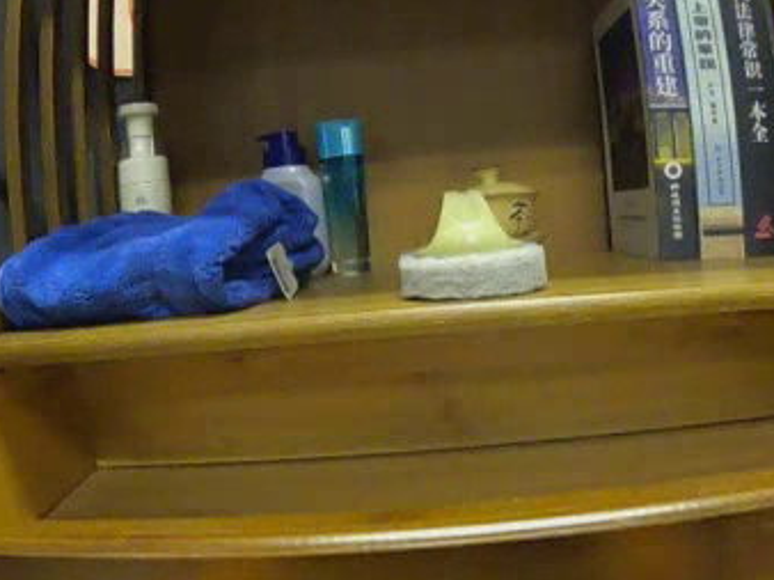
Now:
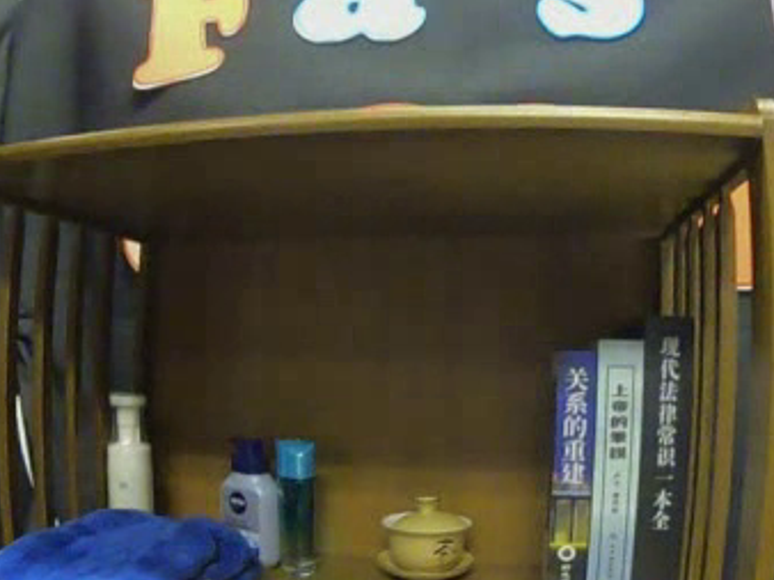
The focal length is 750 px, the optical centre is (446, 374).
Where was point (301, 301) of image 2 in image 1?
[313, 10]
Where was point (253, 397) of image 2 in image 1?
[271, 107]
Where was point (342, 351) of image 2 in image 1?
[364, 53]
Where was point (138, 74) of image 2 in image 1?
out of view
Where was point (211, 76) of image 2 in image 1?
out of view
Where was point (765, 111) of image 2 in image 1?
out of view
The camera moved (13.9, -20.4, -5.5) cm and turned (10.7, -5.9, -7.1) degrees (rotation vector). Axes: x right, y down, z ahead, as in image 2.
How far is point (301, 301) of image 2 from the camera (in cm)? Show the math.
Match in image 1: (313, 10)
Lens distortion: too large to triangulate
Depth ~ 78.7 cm
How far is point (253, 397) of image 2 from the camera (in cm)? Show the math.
Match in image 1: (271, 107)
Lens distortion: too large to triangulate
Depth ~ 79.5 cm
